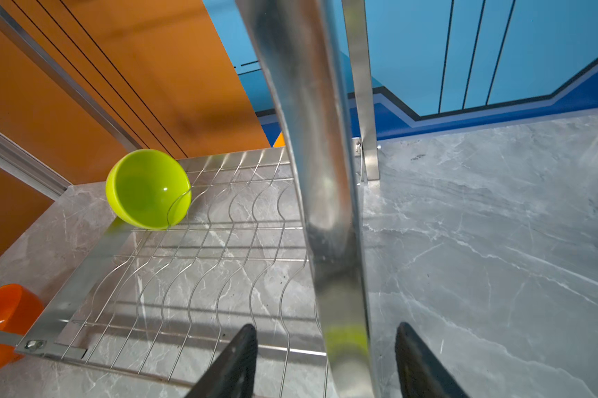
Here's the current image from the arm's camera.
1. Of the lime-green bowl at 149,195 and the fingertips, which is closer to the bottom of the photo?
the fingertips
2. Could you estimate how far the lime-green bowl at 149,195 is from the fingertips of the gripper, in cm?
roughly 39.0 cm
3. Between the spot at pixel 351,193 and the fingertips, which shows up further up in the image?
the spot at pixel 351,193
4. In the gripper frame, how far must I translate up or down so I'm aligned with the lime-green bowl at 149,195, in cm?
down 6.5 cm
